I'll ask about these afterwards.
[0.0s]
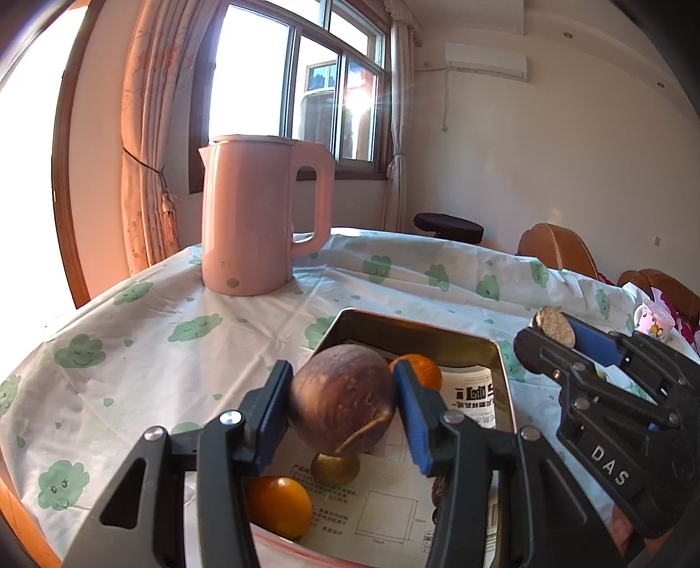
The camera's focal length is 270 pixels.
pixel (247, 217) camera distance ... 32 cm
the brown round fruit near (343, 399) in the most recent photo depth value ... 9 cm
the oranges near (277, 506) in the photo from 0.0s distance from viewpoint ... 10 cm
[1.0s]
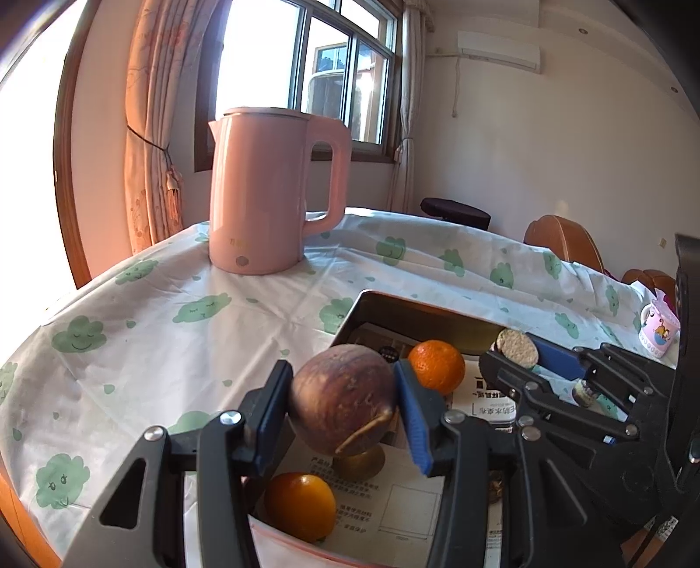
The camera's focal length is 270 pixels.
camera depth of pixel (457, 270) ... 36 cm
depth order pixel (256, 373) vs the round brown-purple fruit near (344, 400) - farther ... Pixel (256, 373)
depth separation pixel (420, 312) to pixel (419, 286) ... 11 cm
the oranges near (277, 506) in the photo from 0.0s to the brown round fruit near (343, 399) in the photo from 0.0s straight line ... 7 cm
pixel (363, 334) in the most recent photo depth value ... 24 cm
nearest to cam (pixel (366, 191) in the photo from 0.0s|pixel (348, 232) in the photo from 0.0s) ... Pixel (348, 232) in the photo from 0.0s
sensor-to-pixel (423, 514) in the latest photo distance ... 11 cm
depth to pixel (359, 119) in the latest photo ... 168 cm
